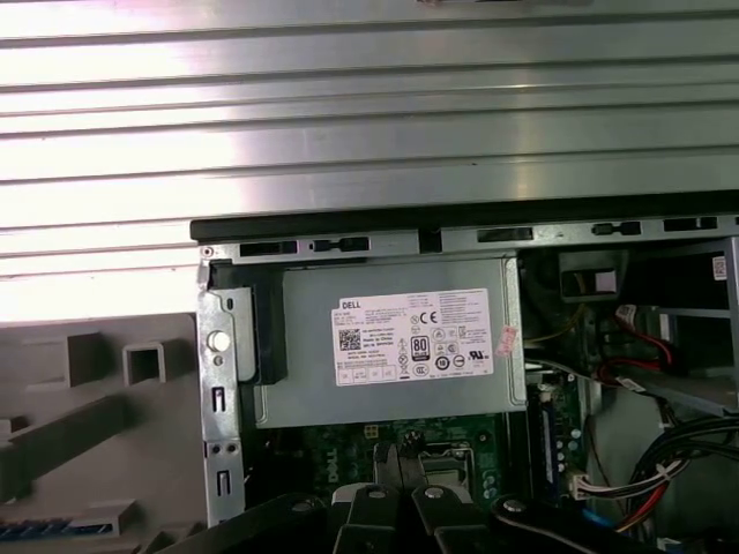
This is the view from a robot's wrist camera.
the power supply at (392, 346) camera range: 22 cm
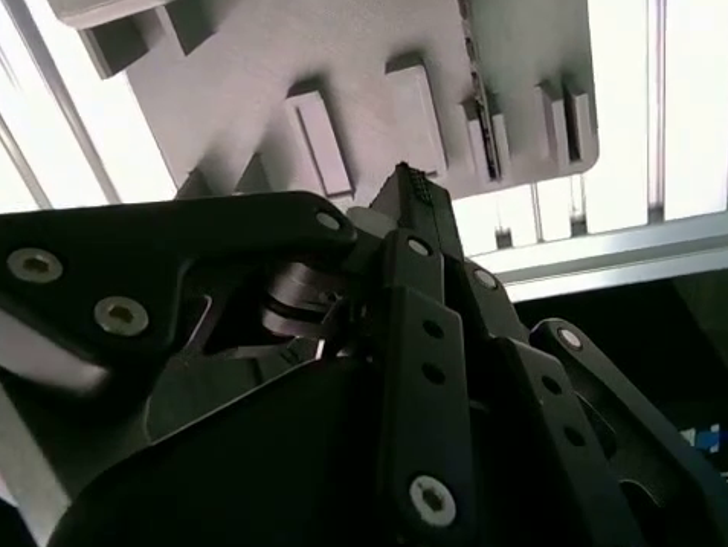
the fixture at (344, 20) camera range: 26 cm
